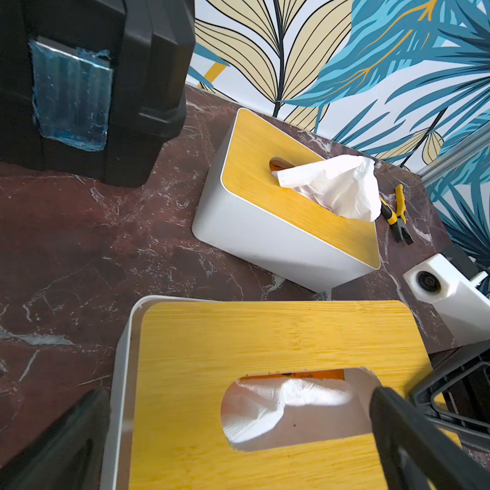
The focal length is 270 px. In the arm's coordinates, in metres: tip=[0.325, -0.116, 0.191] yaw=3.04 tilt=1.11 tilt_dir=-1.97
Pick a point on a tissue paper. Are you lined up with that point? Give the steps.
Tissue paper: at (271, 403)
Spot straight below the gripper: (172, 409)
Gap right in the picture ≈ 0.063 m
Gap up in the picture ≈ 0.004 m
Picture right, in the arm's axes = (cos(yaw), sin(yaw)) = (cos(3.04), sin(3.04)) = (-0.995, 0.101)
Picture up, in the arm's axes = (-sin(yaw), cos(yaw)) = (-0.101, -0.995)
Move = gap right × picture right + gap up × picture up = 0.063 × (-0.995, 0.101) + 0.004 × (-0.101, -0.995) = (-0.063, 0.002) m
Target = tip + move = (0.325, -0.116) + (-0.063, 0.002) = (0.262, -0.114) m
Distance to move = √((-0.063)² + 0.002²) = 0.063 m
Lined up (within 0.02 m)? 0.063 ≥ 0.02, so no
